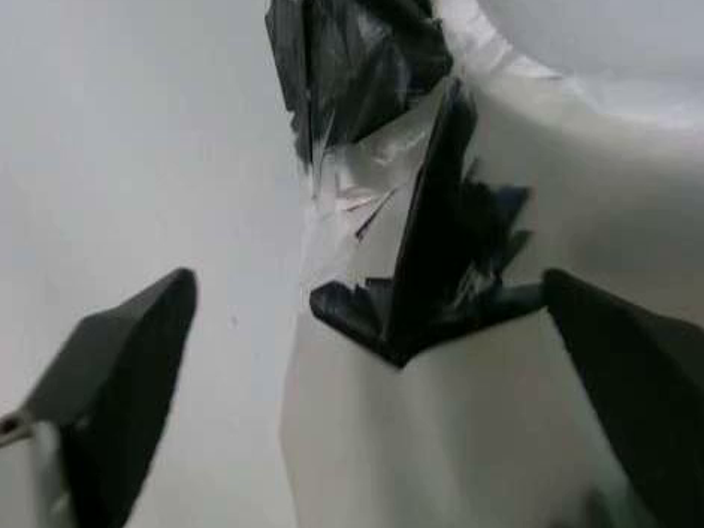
Tell me how far into the scene the point at (488, 292) sits, measured from the camera. Reply in plain English.

I'd say 13.0 cm.

Report the depth value at the point at (211, 431). Reply in plain English.

Maybe 28.0 cm.

How much distance separates the camera from the point at (29, 483)? Reply in plain English.

Looks like 6.5 cm.

What is the distance between the point at (211, 431) and the point at (488, 292), measured point to point? Reply in plain English.

They're about 20.4 cm apart.

Quick one: depth of the point at (612, 392)? Reply in plain English.

The camera is 10.4 cm from the point at (612, 392).

